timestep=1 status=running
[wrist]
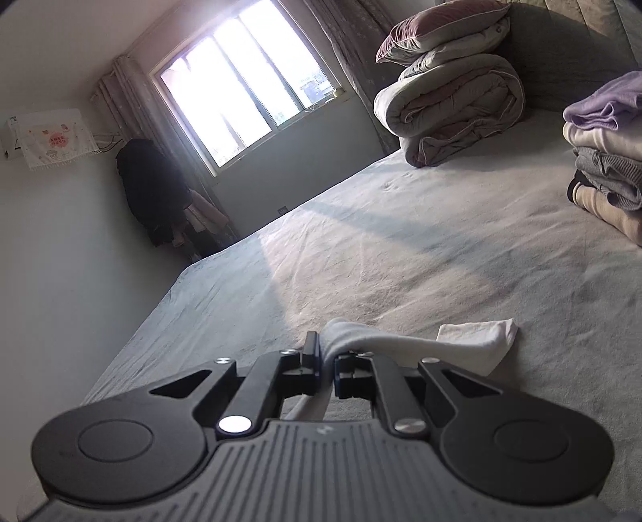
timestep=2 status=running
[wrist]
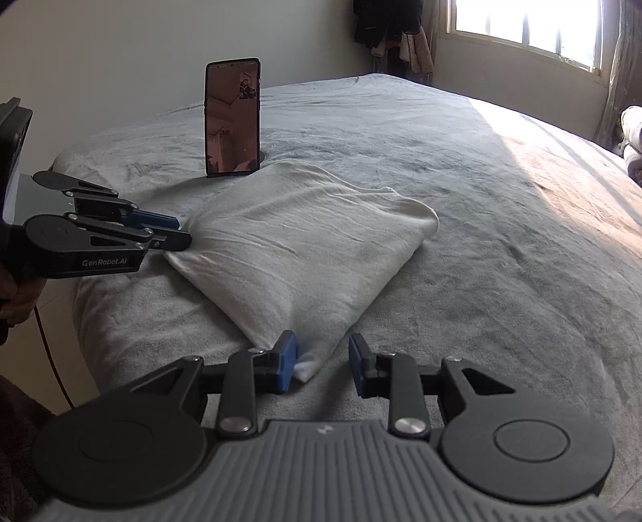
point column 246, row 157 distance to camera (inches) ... 14.6
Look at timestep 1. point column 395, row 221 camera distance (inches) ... 26.1
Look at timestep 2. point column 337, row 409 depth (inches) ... 5.3
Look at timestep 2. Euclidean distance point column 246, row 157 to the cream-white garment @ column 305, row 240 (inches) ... 8.6
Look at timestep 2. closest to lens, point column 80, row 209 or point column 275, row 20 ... point column 80, row 209
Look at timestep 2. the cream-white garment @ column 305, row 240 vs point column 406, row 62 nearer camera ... cream-white garment @ column 305, row 240
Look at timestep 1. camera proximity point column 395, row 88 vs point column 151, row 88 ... point column 395, row 88
